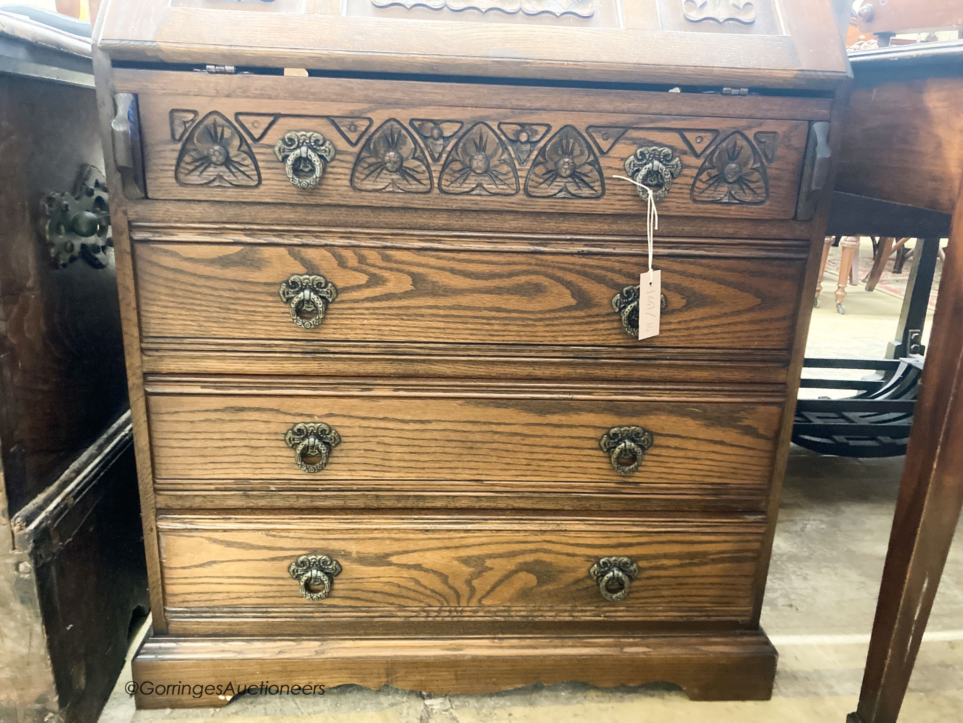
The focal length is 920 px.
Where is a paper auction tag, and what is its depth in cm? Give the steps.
Location: (649, 304)
Edge pixels: (646, 338), (651, 271)
Apparent size = √((651 − 646)² + (338 − 271)²) = 67 px
Actual size ≈ 6.7 cm
Depth = focal length × actual size / apparent size = 920 × 6.7 / 67 = 92.0 cm
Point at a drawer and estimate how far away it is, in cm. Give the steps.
Location: (466, 151)
Edge pixels: (143, 137), (803, 156)
Apparent size = √((803 − 143)² + (156 − 137)²) = 660 px
Actual size ≈ 62.4 cm
Depth = focal length × actual size / apparent size = 920 × 62.4 / 660 = 87.0 cm
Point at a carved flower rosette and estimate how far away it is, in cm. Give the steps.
Location: (392, 162)
Edge pixels: (358, 153), (430, 173)
Apparent size = √((430 − 358)² + (173 − 153)²) = 75 px
Actual size ≈ 7.1 cm
Depth = focal length × actual size / apparent size = 920 × 7.1 / 75 = 87.1 cm
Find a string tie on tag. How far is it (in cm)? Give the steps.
Location: (648, 216)
Edge pixels: (634, 178), (651, 284)
Apparent size = √((651 − 634)² + (284 − 178)²) = 107 px
Actual size ≈ 10.5 cm
Depth = focal length × actual size / apparent size = 920 × 10.5 / 107 = 90.3 cm
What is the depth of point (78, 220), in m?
0.963
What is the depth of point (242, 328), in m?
0.908
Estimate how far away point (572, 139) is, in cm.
87.8
